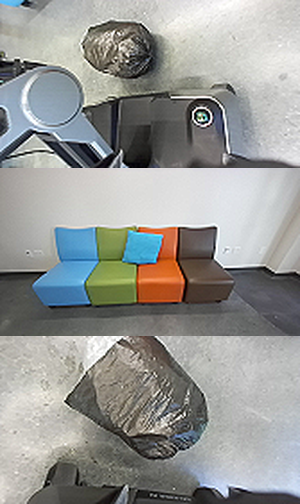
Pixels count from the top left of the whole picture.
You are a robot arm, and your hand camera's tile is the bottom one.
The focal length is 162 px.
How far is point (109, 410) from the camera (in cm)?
34.1
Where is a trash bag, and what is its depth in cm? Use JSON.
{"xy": [143, 399], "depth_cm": 34.6}
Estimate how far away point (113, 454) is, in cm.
55.8
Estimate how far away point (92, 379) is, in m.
0.316
